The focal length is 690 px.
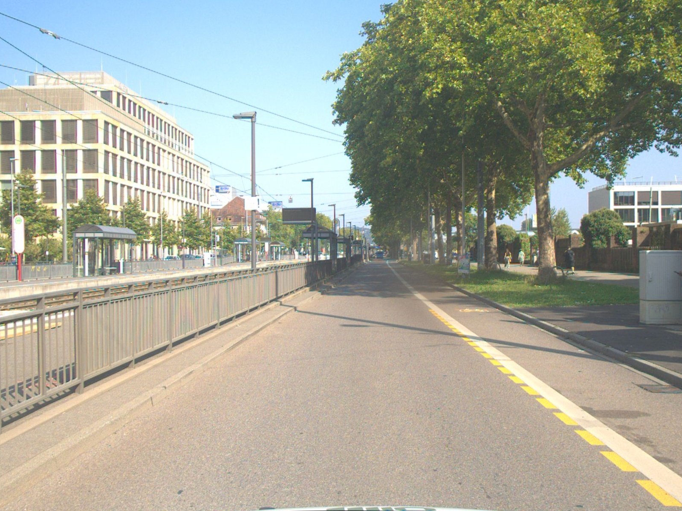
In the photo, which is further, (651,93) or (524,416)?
(651,93)

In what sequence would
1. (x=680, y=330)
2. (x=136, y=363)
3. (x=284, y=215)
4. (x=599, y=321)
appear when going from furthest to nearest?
(x=284, y=215)
(x=599, y=321)
(x=680, y=330)
(x=136, y=363)

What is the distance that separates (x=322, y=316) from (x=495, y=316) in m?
4.61

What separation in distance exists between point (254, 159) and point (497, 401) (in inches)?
425

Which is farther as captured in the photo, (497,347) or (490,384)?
(497,347)

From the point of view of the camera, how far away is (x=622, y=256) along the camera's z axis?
141 ft

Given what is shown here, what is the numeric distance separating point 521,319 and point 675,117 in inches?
778

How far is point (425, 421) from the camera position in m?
6.54

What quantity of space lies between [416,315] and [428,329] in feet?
11.4

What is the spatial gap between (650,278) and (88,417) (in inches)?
465

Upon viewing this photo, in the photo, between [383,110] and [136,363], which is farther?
[383,110]

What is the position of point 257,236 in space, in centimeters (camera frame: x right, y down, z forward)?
(-207, -46, 1695)

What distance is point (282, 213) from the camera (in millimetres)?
34126

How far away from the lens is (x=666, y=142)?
30330 millimetres

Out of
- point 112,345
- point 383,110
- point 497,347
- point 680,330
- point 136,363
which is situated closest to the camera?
point 112,345

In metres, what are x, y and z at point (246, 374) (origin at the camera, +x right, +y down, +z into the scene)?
(-1.23, 1.48, 8.95)

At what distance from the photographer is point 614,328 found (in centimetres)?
1402

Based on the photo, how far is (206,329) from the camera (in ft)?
37.2

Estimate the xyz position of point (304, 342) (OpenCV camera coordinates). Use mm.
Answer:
(-648, 1485, 12387)

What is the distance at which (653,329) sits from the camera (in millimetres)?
13496

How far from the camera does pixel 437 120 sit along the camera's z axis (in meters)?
34.2

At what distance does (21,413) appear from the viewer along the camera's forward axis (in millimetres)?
5494

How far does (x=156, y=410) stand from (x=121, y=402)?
1.12 feet
